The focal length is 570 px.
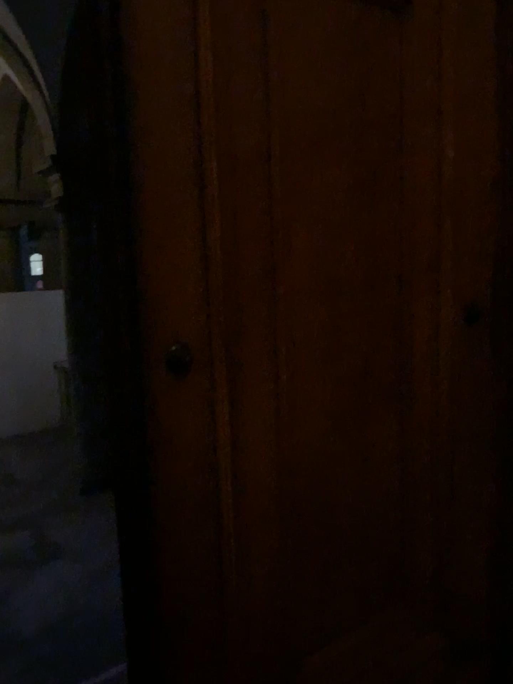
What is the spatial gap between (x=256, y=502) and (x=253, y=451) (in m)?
0.12

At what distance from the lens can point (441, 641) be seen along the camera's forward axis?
175cm

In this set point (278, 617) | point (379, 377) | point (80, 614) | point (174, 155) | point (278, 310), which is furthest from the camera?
point (80, 614)

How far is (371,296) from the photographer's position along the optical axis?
4.86 ft

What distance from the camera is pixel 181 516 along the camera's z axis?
117 centimetres

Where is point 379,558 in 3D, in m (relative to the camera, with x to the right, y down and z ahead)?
(0.34, 0.62, 1.59)

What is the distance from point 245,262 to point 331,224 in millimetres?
275

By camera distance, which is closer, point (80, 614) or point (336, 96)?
point (336, 96)

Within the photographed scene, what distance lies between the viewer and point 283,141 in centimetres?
127

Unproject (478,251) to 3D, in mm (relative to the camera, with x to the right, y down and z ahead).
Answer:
(679, -254, 1736)

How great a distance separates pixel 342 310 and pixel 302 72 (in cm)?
56

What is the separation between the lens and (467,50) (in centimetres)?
161

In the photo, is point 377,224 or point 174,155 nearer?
point 174,155

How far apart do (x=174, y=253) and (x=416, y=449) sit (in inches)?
37.5

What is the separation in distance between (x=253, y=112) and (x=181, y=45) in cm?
20

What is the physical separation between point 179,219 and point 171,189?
0.06 m

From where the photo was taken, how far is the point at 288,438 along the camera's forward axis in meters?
1.35

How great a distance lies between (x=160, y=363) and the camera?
3.65ft

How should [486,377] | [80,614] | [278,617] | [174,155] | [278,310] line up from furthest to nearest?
1. [80,614]
2. [486,377]
3. [278,617]
4. [278,310]
5. [174,155]

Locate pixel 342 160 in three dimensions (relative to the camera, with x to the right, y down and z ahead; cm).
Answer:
(21, -42, 138)

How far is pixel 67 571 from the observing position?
4523mm

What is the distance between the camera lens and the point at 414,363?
1.60 meters

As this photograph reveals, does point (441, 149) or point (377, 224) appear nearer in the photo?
point (377, 224)
